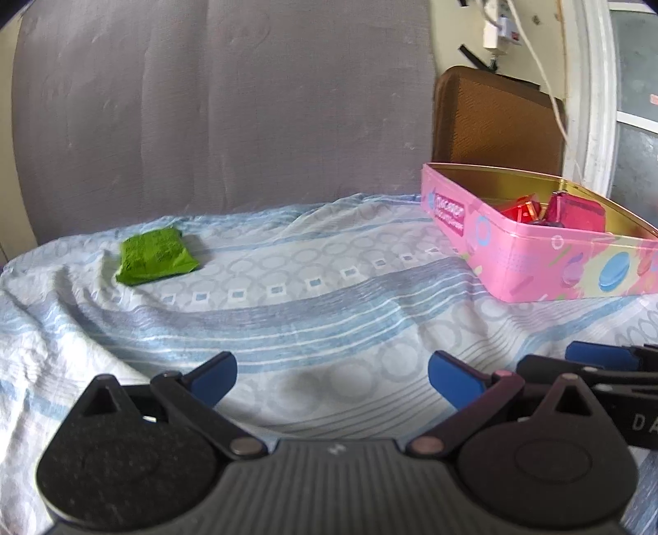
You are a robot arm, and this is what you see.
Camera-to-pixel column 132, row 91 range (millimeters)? 301 millimeters
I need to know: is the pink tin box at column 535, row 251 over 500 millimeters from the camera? no
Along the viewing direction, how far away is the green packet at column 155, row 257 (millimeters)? 260 millimeters
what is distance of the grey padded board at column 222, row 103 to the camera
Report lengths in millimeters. 353 millimeters
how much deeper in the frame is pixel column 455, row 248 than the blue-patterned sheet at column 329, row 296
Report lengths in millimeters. 80 millimeters
